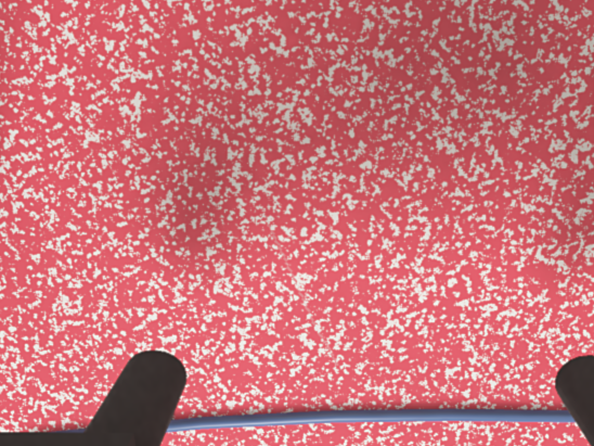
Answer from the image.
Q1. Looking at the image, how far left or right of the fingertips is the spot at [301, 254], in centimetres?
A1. 1.7 centimetres left.

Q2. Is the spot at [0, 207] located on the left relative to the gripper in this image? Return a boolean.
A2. True

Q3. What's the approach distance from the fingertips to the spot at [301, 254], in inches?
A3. Approx. 1.2 inches.

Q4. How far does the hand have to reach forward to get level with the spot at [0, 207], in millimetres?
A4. Approx. 32 millimetres.

